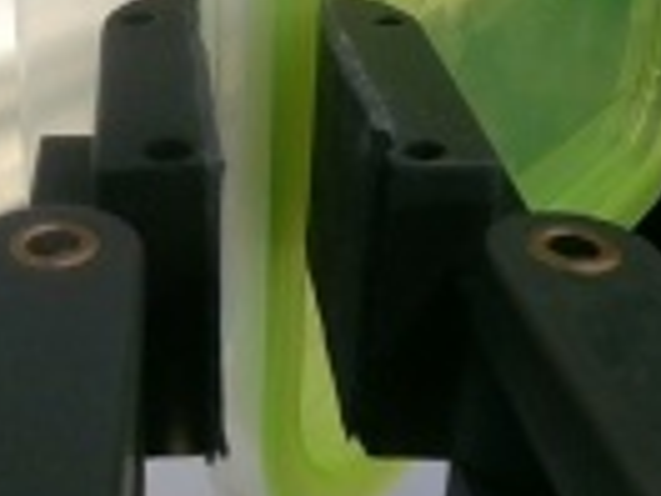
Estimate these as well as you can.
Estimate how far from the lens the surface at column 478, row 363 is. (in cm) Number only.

8.4

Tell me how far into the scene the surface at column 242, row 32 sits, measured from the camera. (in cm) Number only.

10.4

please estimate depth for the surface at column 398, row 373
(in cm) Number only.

9.0

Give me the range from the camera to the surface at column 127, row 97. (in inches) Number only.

3.6

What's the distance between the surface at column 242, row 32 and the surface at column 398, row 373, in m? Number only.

0.036

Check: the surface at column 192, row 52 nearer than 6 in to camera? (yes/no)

Yes

